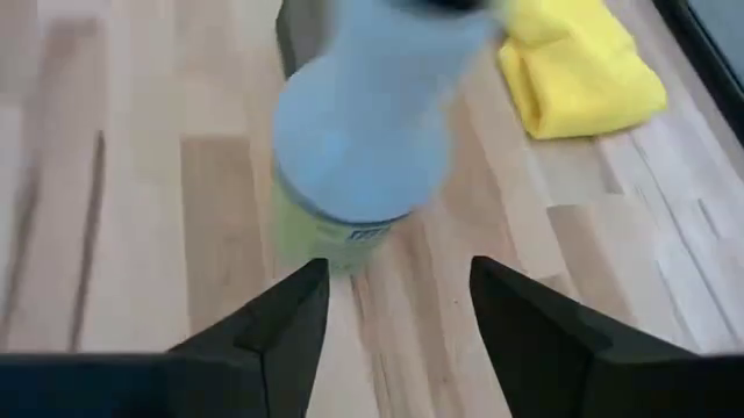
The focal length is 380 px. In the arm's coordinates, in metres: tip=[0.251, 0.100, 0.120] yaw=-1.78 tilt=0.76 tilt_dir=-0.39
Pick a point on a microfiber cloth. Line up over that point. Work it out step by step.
Microfiber cloth: pixel (587, 91)
Spot straight below the gripper: (351, 320)
Offset right in the image ~ 0.195 m
Offset up in the image ~ 0.188 m
Image right, in the arm's axes = (cos(yaw), sin(yaw)) = (cos(-1.78), sin(-1.78)) = (-0.208, -0.978)
Image up, in the arm's axes = (-sin(yaw), cos(yaw)) = (0.978, -0.208)
Move = offset right * image right + offset up * image up = 0.195 * (-0.208, -0.978) + 0.188 * (0.978, -0.208) = (0.143, -0.230) m
Target = tip + move = (0.251, 0.100) + (0.143, -0.230) = (0.394, -0.130) m
Distance to move = sqrt(0.143**2 + (-0.230)**2) = 0.271 m
Lined up to begin with (within 0.02 m)? 0.271 >= 0.02, so no
